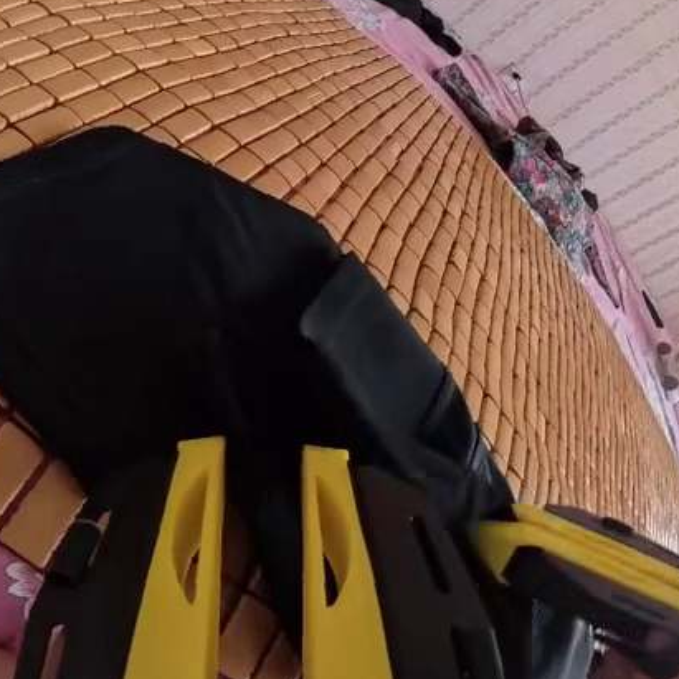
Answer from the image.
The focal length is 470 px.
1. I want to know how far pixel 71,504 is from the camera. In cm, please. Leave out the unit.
18.0
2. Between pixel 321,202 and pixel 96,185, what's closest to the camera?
pixel 96,185
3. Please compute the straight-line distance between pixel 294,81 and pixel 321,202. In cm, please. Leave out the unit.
23.5
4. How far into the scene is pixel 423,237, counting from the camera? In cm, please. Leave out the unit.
55.5
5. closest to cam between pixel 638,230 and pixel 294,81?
pixel 294,81
